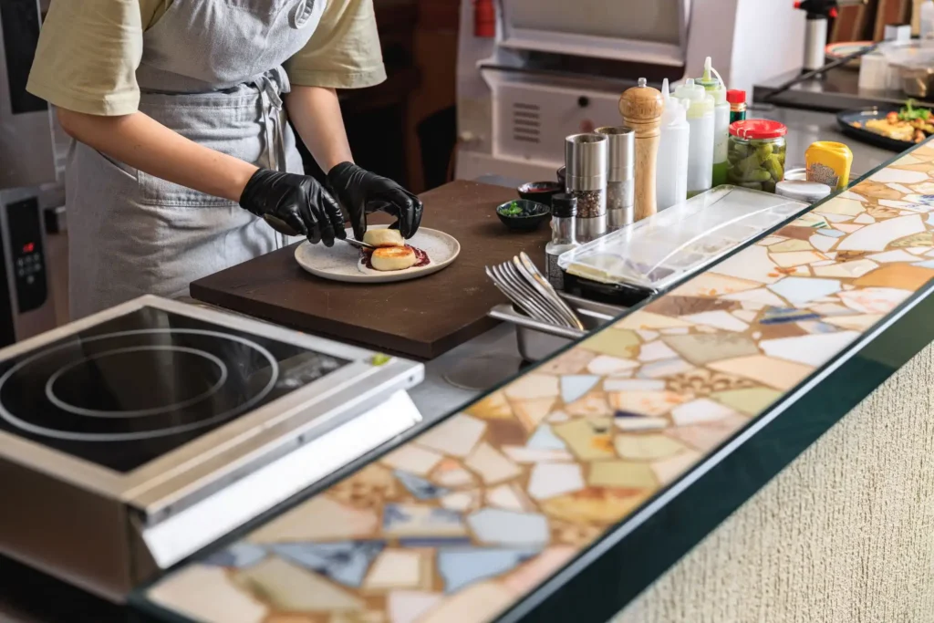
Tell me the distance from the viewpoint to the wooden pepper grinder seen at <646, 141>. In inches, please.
The depth of the wooden pepper grinder seen at <646, 141> is 90.7 in.
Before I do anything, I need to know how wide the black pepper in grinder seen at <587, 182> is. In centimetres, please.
Side to side, the width of the black pepper in grinder seen at <587, 182> is about 5.4 cm.
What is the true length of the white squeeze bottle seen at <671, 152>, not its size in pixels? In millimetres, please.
The maximum extent of the white squeeze bottle seen at <671, 152> is roughly 182 mm.
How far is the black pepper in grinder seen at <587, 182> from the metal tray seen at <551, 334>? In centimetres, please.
The real-world distance between the black pepper in grinder seen at <587, 182> and the metal tray seen at <551, 334> is approximately 28.4 cm.
